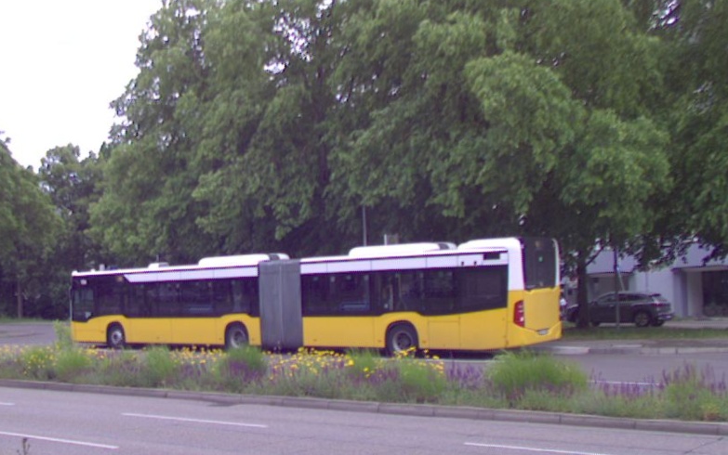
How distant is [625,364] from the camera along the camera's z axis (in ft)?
76.4

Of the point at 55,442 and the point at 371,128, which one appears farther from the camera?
the point at 371,128

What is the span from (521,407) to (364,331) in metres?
12.1

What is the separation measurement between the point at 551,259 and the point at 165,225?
53.4 feet

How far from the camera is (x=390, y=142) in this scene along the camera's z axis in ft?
103

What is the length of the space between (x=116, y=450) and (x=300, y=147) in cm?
2638

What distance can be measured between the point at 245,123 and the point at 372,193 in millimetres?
6220

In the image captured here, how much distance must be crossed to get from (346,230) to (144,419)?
20.1m

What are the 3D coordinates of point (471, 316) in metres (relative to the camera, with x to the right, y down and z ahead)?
(2.66, 2.24, 24.88)

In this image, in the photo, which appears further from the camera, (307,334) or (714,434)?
(307,334)

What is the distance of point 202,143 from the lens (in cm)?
3262

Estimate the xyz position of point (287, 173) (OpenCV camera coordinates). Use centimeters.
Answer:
(-270, -184, 3279)

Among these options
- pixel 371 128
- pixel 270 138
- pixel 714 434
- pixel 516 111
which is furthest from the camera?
pixel 270 138

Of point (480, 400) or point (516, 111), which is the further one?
point (516, 111)

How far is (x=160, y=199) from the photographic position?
1484 inches

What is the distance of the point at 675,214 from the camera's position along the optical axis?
2955 centimetres

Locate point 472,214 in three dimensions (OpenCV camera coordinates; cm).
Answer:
(332, -37, 3134)

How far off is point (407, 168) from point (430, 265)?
13.7 feet

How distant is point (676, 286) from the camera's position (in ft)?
190

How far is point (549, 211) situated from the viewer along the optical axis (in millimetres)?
30249

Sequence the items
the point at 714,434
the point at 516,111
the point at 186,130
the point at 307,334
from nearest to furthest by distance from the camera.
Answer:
the point at 714,434 < the point at 516,111 < the point at 307,334 < the point at 186,130

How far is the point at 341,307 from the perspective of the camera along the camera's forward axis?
89.6 feet

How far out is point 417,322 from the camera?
25680mm
